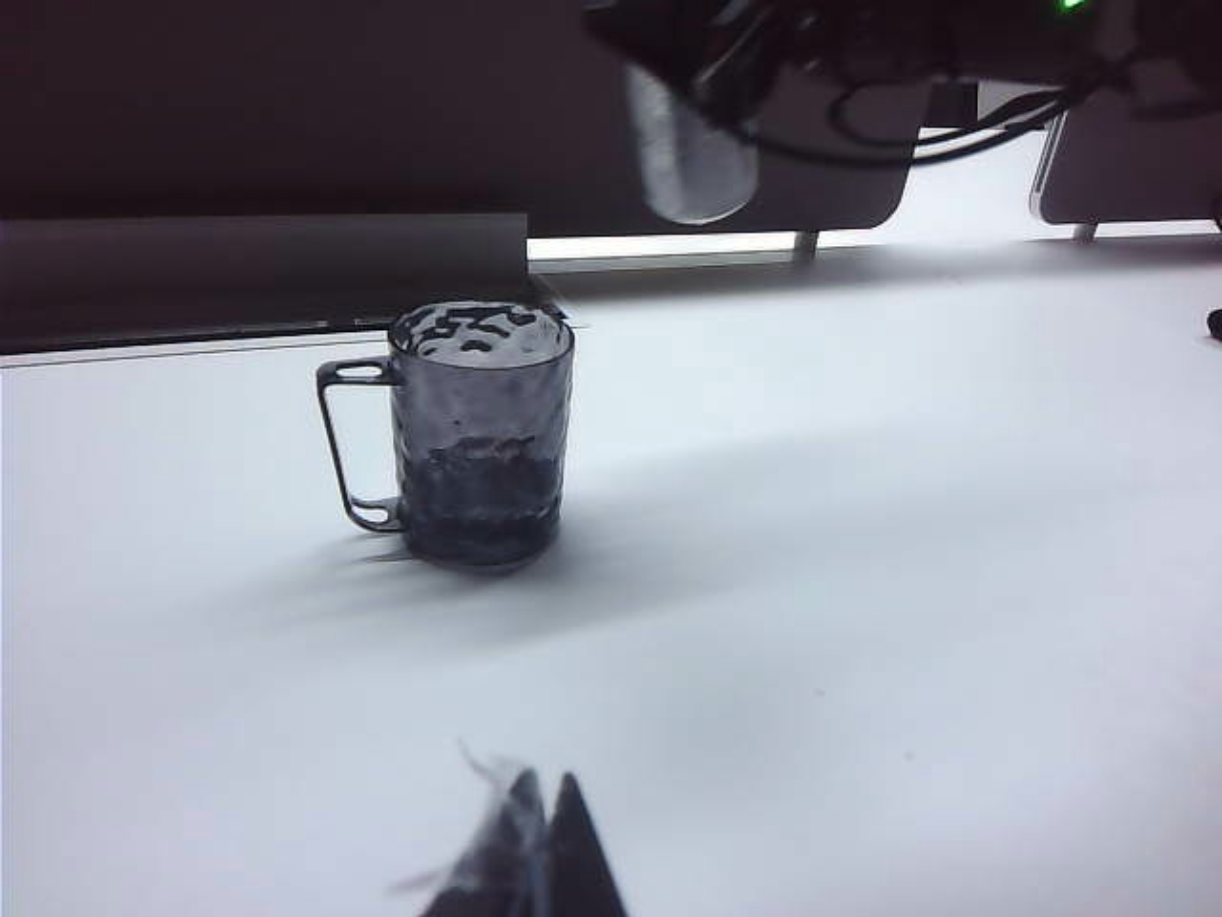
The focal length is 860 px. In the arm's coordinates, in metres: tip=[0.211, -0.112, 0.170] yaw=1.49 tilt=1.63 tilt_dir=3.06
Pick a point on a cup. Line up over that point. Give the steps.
Cup: pixel (478, 373)
Where the gripper would land: below the picture
Offset right in the picture ≈ -0.050 m
Offset up in the picture ≈ 0.246 m
Picture right, in the arm's axes = (cos(yaw), sin(yaw)) = (cos(1.49), sin(1.49)) = (0.081, 0.997)
Picture up, in the arm's axes = (-sin(yaw), cos(yaw)) = (-0.997, 0.081)
Move = offset right × picture right + offset up × picture up = -0.050 × (0.081, 0.997) + 0.246 × (-0.997, 0.081) = (-0.249, -0.030) m
Goal = tip + move = (0.211, -0.112) + (-0.249, -0.030) = (-0.038, -0.142) m
Length of the move = √((-0.249)² + (-0.030)²) = 0.251 m
Lined up to begin with (within 0.02 m)? 0.251 ≥ 0.02, so no
